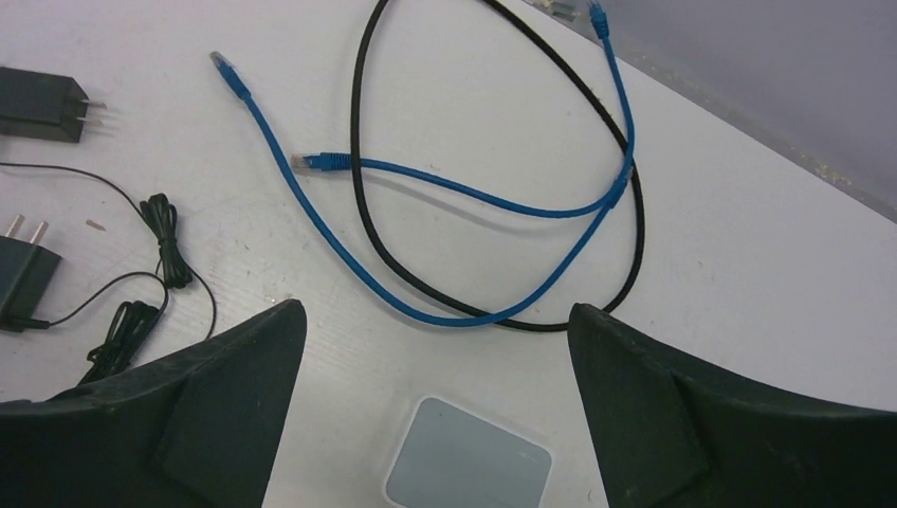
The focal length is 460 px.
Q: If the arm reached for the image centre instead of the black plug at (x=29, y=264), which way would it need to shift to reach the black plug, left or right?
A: left
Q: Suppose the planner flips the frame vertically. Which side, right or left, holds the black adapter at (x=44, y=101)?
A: left
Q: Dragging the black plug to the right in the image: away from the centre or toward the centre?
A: toward the centre
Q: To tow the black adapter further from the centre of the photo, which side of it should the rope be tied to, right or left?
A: left
